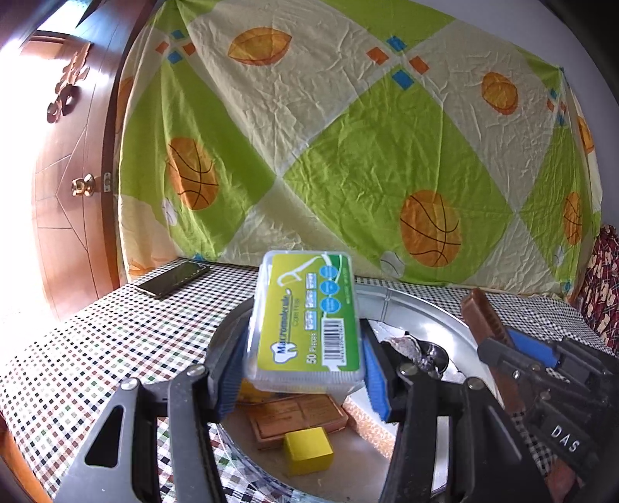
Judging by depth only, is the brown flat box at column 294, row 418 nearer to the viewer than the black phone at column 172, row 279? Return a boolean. true
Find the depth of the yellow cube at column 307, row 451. The camera is 11.7 centimetres from the yellow cube at column 307, row 451.
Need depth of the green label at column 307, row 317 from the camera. The green label at column 307, row 317 sits about 10.6 centimetres away.
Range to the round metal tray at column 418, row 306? Its depth is about 27.2 centimetres.
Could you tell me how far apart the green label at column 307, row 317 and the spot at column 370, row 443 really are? They're about 13.6 centimetres apart.
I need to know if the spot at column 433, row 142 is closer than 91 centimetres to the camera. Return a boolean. true
